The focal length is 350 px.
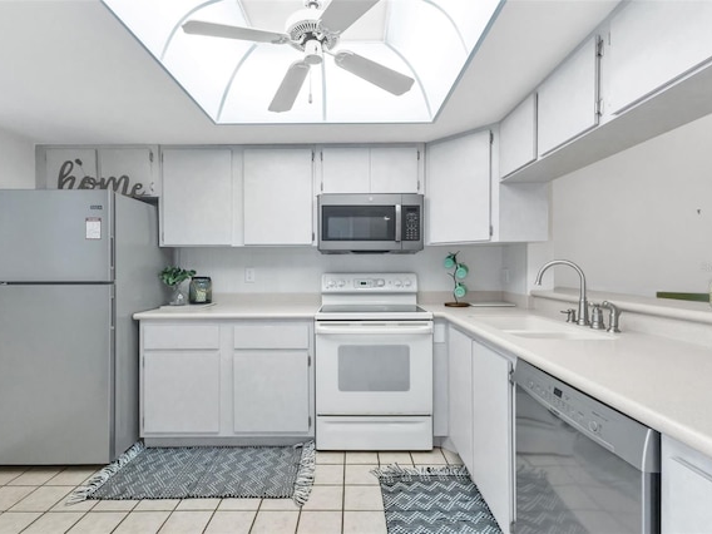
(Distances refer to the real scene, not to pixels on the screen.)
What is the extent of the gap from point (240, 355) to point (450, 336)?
4.54 feet

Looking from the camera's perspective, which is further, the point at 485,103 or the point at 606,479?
the point at 485,103

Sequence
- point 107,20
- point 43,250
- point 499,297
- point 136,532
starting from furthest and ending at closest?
point 499,297 → point 43,250 → point 136,532 → point 107,20

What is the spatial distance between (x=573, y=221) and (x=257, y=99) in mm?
2705

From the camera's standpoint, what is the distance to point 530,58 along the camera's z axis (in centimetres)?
158

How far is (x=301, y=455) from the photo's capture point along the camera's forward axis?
7.27ft

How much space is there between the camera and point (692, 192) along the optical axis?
10.2ft

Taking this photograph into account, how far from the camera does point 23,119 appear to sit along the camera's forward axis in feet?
7.01

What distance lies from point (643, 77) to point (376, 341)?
1741 mm

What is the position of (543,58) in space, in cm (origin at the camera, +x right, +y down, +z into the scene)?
(82, -92, 158)

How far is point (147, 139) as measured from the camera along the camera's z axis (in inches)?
98.3

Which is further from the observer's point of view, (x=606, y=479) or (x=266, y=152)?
(x=266, y=152)

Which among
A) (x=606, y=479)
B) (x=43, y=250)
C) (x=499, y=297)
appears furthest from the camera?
(x=499, y=297)

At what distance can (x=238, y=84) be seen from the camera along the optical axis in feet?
7.01

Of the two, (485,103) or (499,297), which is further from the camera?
(499,297)

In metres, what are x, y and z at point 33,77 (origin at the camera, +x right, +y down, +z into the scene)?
(-1.59, -0.93, 1.68)

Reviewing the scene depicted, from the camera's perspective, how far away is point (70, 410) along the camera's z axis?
6.68 ft

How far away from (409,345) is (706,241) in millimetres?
2872

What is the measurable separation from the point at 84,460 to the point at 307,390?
1365 millimetres

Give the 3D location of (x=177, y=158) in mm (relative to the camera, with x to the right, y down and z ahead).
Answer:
(-1348, -814, 2601)

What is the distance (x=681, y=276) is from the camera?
312cm

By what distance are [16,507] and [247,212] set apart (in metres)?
2.06

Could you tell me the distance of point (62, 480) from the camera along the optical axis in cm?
196
